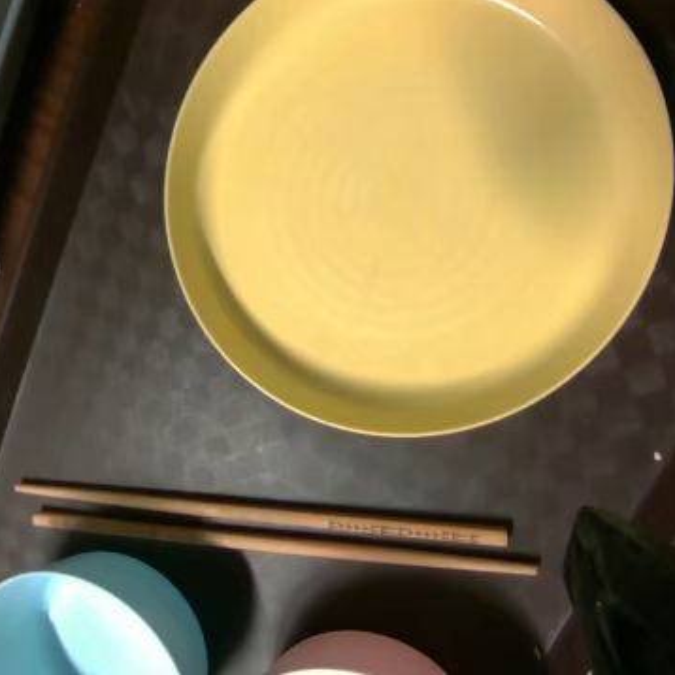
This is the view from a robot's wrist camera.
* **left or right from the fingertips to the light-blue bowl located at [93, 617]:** left
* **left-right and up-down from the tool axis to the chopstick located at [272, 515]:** right 1 centimeter, down 12 centimeters
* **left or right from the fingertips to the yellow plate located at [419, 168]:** right
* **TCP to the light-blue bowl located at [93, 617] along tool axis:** 15 centimeters
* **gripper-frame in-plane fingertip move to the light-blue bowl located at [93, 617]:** left 9 centimeters, down 19 centimeters
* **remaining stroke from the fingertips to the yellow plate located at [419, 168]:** 18 centimeters
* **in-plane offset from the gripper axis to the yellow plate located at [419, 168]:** right 6 centimeters, up 3 centimeters
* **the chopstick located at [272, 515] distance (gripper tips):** 19 centimeters
